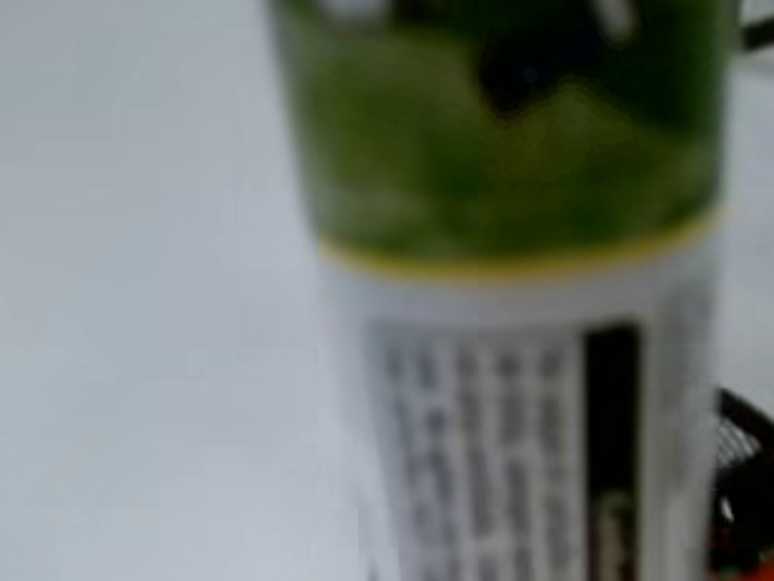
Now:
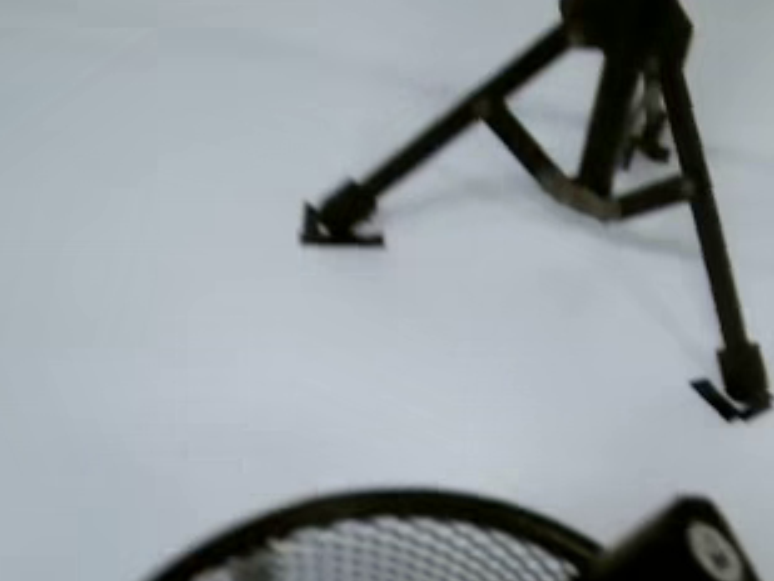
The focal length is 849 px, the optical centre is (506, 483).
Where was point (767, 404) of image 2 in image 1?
out of view
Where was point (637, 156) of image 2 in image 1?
out of view
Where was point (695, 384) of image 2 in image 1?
out of view
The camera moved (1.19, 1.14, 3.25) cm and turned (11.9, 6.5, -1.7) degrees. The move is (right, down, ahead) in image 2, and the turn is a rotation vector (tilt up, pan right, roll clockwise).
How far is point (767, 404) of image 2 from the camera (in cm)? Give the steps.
Same point in image 1: out of view, so can't triangulate
Estimated depth ≈ 30.0 cm
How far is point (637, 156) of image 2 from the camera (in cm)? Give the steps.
Same point in image 1: out of view, so can't triangulate
Estimated depth ≈ 39.3 cm
